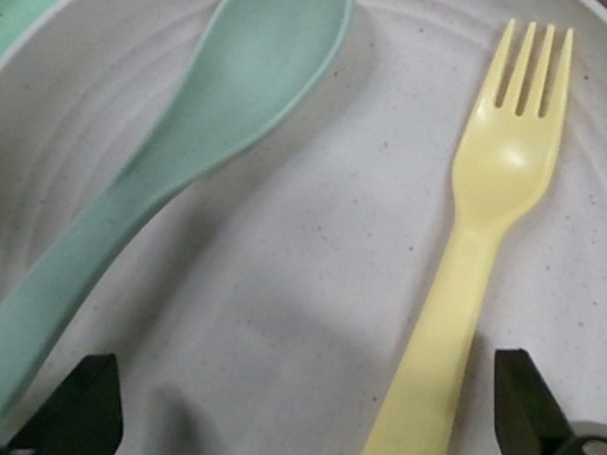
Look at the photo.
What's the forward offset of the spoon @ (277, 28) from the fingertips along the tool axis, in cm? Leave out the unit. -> 2.5
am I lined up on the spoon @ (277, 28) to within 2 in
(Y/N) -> N.
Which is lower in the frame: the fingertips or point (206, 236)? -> The fingertips.
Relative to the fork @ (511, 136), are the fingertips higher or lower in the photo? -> Lower.
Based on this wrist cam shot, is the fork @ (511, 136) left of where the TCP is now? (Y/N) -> N.
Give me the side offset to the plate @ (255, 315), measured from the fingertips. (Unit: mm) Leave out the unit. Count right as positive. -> -15
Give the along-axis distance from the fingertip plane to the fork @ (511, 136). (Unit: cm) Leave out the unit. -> 1.2
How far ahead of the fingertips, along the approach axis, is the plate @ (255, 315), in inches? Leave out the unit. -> 0.2
